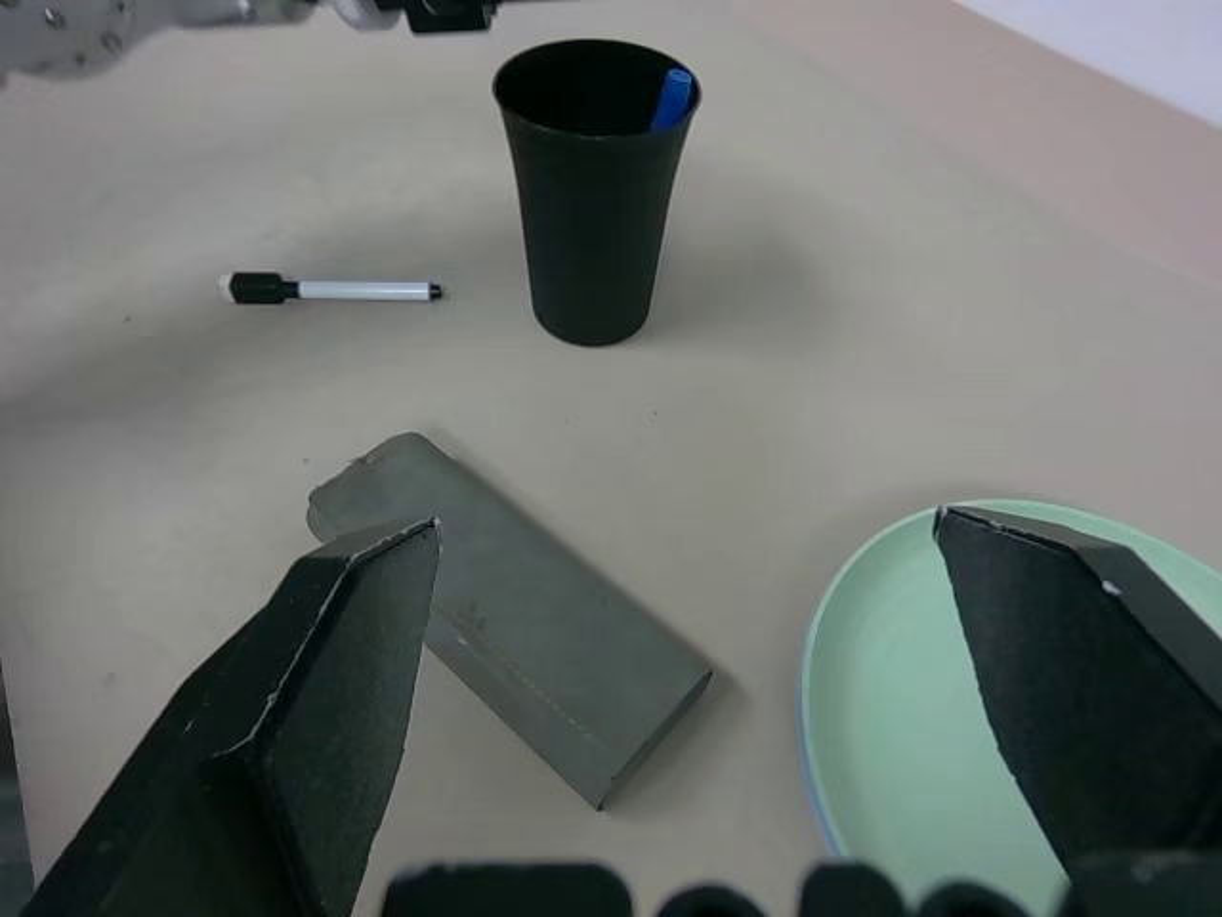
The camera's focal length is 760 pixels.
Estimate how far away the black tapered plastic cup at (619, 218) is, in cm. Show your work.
Real size ≈ 12.3 cm
Edges: (588, 41), (639, 327)
Size in pixels = sqrt((639 - 588)^2 + (327 - 41)^2) = 291 px
Distance = focal length * real size / size in pixels = 760 * 12.3 / 291 = 32.1 cm
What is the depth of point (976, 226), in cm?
42.8
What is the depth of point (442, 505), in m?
0.274
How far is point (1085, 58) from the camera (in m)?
0.552
